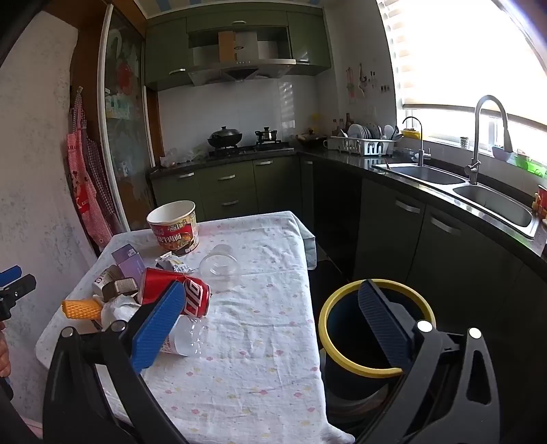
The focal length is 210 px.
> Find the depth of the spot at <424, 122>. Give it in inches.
The distance between the lens and the spot at <424, 122> is 38.8 in.
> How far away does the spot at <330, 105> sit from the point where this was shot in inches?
The distance between the lens and the spot at <330, 105> is 70.2 in.
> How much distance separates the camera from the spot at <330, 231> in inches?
The distance from the camera to the spot at <330, 231> is 55.2 in.
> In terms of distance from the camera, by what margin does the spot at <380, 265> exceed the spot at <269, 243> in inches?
The spot at <380, 265> is more remote from the camera than the spot at <269, 243> by 14.2 in.
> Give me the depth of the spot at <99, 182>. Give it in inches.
The depth of the spot at <99, 182> is 36.9 in.
